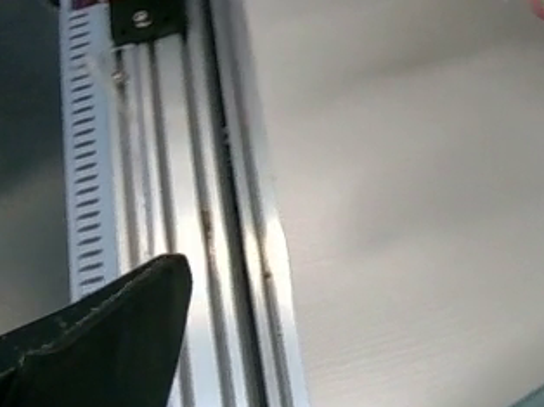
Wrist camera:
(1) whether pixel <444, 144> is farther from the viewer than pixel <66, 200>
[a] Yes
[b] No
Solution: b
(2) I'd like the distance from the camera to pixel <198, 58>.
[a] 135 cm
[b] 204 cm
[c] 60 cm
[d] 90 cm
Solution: c
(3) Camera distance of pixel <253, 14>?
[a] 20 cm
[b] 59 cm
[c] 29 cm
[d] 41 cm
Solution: b
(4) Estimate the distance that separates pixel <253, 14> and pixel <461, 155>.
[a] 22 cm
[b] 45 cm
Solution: a
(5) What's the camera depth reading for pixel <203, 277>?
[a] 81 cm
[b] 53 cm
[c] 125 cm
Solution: b
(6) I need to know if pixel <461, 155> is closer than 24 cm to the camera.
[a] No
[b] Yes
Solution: a
